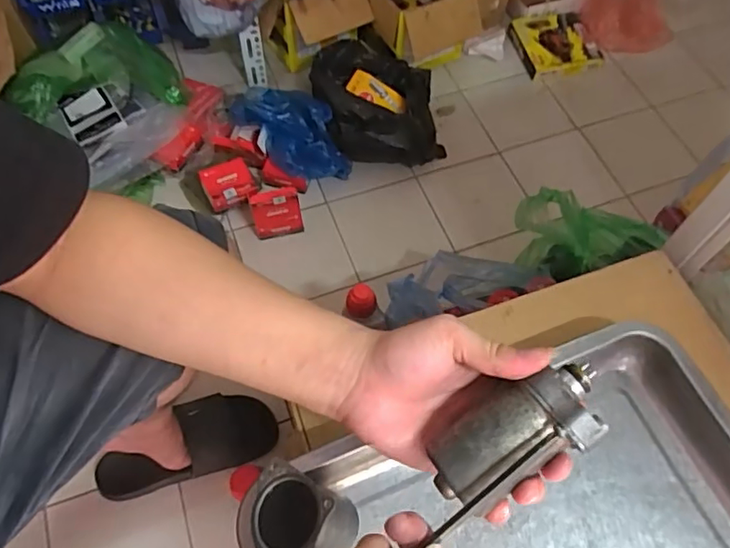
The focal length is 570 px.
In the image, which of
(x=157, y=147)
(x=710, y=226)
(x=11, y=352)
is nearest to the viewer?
(x=11, y=352)

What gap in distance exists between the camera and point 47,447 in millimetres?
428

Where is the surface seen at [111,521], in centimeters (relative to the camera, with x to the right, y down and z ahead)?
(-38.8, 37.8, 87.0)

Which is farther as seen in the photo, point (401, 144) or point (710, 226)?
point (401, 144)

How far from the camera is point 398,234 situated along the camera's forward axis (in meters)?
1.167

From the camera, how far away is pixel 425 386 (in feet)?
1.104

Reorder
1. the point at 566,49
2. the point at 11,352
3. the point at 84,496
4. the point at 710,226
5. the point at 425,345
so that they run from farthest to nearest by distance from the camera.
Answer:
the point at 566,49
the point at 84,496
the point at 710,226
the point at 11,352
the point at 425,345

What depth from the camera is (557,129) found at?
1.277 metres

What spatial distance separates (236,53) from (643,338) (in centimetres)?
114.7

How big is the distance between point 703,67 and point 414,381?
1.346 m

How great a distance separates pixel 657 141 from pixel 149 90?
107.7cm

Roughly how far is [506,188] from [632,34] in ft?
1.818

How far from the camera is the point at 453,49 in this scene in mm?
1336

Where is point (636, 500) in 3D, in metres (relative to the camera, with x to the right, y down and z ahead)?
(0.226, 0.188, 0.472)

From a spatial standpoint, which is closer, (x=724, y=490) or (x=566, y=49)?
(x=724, y=490)

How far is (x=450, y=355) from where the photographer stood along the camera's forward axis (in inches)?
13.04

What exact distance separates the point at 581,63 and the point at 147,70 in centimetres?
97.1

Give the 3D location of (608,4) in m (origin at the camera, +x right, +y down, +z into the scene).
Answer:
(0.573, -0.634, 1.339)

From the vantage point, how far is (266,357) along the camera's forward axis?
1.167ft

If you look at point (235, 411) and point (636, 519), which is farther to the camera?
point (235, 411)

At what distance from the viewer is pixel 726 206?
1.677 ft

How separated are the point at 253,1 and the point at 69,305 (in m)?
0.847

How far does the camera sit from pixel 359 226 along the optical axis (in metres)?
1.168
